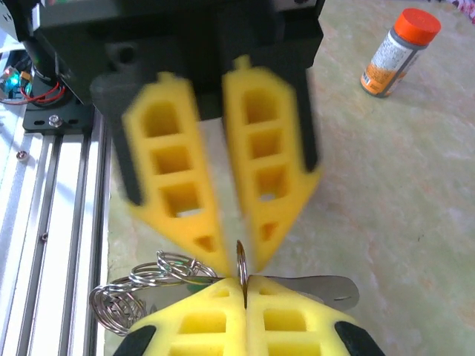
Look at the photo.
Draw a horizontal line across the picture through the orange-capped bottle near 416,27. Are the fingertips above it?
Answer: No.
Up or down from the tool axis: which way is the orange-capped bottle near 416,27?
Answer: Up.
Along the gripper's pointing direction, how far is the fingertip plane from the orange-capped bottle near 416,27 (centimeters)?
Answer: 32.2 cm.
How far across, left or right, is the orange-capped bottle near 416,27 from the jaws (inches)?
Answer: 8.4 in to the right.
